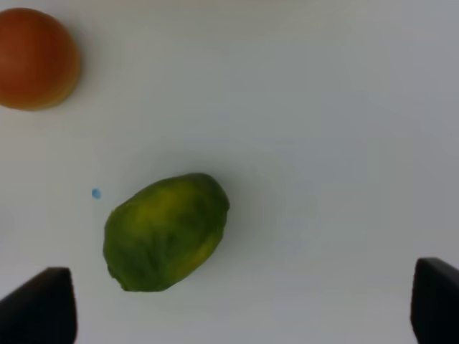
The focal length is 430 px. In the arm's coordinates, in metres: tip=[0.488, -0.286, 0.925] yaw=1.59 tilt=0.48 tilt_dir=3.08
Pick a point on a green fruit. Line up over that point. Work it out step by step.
Green fruit: pixel (166, 231)
Where the gripper would land: (223, 239)
Error right in the picture ≈ -0.035 m
Error up in the picture ≈ 0.009 m
Picture right, in the arm's axes = (cos(yaw), sin(yaw)) = (cos(1.59), sin(1.59)) = (-0.019, 1.000)
Picture up, in the arm's axes = (-sin(yaw), cos(yaw)) = (-1.000, -0.019)
Move = error right × picture right + error up × picture up = -0.035 × (-0.019, 1.000) + 0.009 × (-1.000, -0.019) = (-0.008, -0.035) m
New position = tip + move = (0.488, -0.286) + (-0.008, -0.035) = (0.480, -0.321) m
Distance to move = √((-0.008)² + (-0.035)²) = 0.036 m
Already lined up (within 0.02 m)? 0.036 ≥ 0.02, so no
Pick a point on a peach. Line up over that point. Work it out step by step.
Peach: pixel (34, 59)
Where the gripper would land: (223, 239)
Error right in the picture ≈ -0.121 m
Error up in the picture ≈ 0.117 m
Picture right, in the arm's axes = (cos(yaw), sin(yaw)) = (cos(1.59), sin(1.59)) = (-0.019, 1.000)
Picture up, in the arm's axes = (-sin(yaw), cos(yaw)) = (-1.000, -0.019)
Move = error right × picture right + error up × picture up = -0.121 × (-0.019, 1.000) + 0.117 × (-1.000, -0.019) = (-0.115, -0.123) m
New position = tip + move = (0.488, -0.286) + (-0.115, -0.123) = (0.373, -0.409) m
Distance to move = √((-0.115)² + (-0.123)²) = 0.168 m
Already lined up (within 0.02 m)? 0.168 ≥ 0.02, so no
